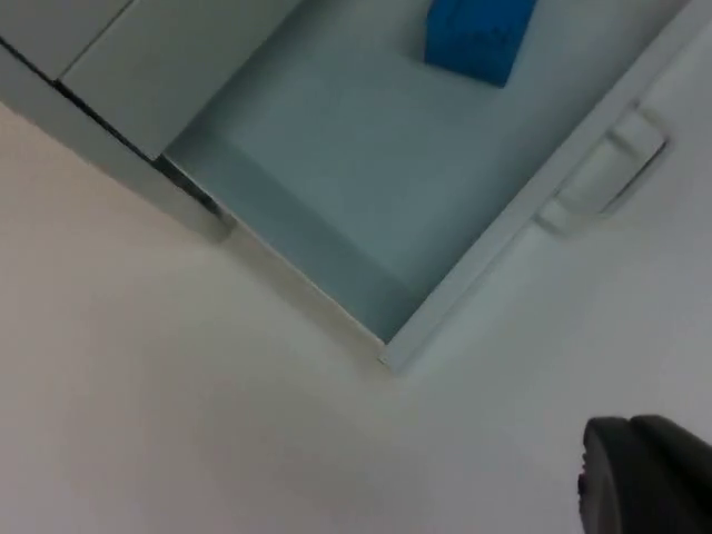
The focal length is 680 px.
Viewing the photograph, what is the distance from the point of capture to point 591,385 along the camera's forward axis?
14.03 inches

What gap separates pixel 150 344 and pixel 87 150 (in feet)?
0.510

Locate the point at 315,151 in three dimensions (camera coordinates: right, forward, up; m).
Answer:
(-0.028, 0.421, 0.079)

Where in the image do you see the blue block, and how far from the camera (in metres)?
(477,32), 0.360 metres

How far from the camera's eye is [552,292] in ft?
1.223

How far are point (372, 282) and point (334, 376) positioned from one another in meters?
0.058

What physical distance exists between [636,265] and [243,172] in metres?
0.233

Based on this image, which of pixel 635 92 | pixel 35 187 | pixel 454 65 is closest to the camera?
pixel 635 92

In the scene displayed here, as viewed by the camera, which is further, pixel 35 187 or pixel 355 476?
pixel 35 187

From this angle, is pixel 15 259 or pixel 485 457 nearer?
pixel 485 457

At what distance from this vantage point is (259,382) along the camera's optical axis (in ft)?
1.304

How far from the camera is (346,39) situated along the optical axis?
42.9 centimetres

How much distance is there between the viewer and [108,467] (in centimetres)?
40.7

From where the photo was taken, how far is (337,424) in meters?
0.381

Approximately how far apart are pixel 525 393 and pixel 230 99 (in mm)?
250

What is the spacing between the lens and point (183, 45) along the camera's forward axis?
0.982ft

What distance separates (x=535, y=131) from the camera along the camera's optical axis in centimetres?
39.7

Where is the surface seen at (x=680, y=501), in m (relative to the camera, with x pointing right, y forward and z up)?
(0.041, 0.089, -0.029)
